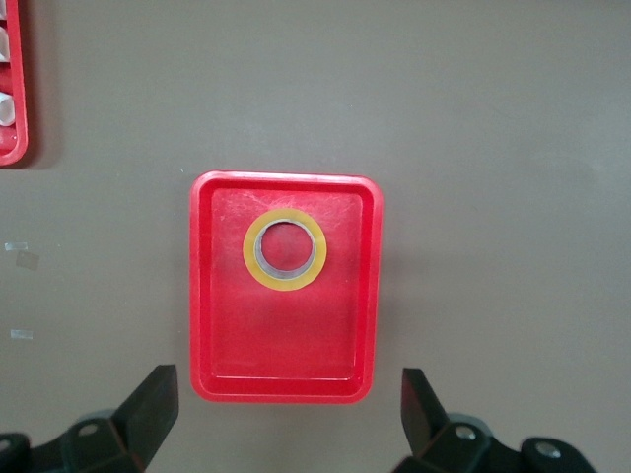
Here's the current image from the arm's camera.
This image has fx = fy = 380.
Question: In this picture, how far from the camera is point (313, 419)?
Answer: Depth: 59.3cm.

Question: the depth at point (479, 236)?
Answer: Estimated at 57.1cm.

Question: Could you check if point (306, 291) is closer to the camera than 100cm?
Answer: Yes

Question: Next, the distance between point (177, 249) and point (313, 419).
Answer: roughly 33.3cm

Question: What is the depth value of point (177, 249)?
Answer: Somewhere near 55.7cm.

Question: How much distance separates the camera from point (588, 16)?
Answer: Its depth is about 54.0cm.

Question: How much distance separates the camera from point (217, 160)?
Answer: The depth is 54.4cm.

